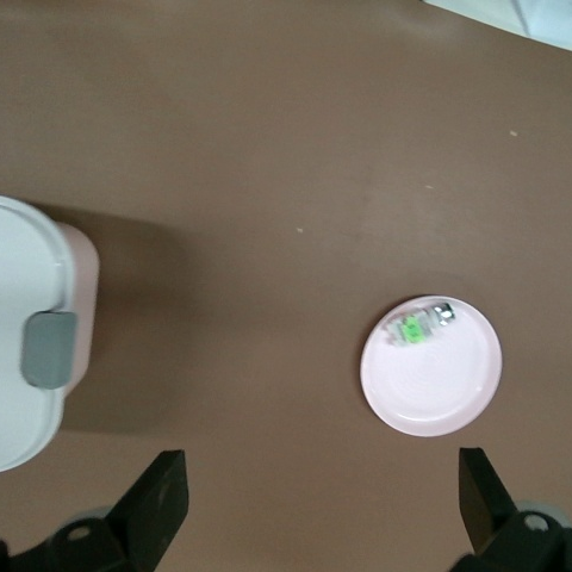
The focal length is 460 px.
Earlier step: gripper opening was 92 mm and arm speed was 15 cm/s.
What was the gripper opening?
92 mm
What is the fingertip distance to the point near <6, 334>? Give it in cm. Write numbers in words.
thirty-five centimetres
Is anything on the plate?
Yes, a small clear item.
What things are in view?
A pale pink plate holding a small clear item with a green patch, part of a lidded container with a grey latch, two black gripper fingers, and a pale object at the top right corner, all over a brown surface.
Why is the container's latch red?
The latch isn't red; it is grey.
